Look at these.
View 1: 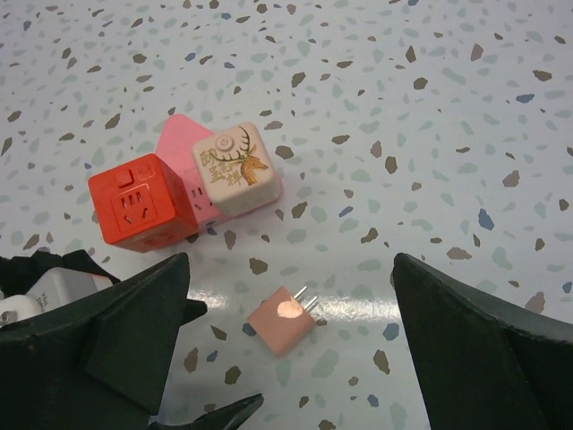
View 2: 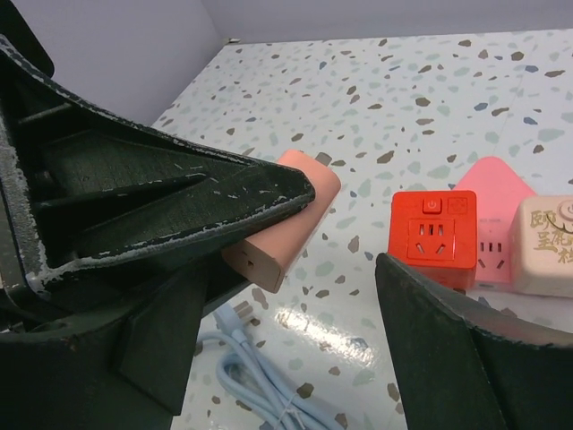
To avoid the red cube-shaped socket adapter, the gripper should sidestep left.
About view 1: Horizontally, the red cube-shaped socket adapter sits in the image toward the left.
